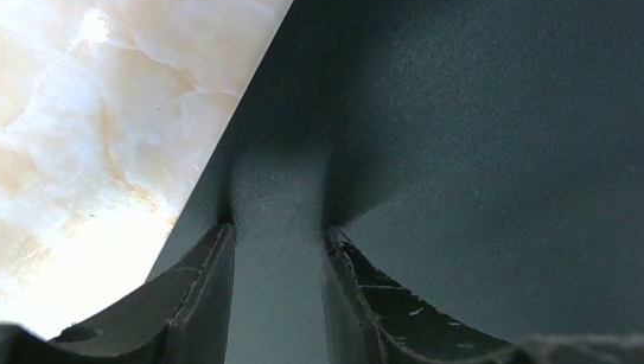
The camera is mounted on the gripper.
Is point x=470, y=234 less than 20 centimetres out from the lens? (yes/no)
Yes.
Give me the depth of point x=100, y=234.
It's about 14.8 centimetres away.
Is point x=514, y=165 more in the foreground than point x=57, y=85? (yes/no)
No.
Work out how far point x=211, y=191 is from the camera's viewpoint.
The camera is 14.1 centimetres from point x=211, y=191.
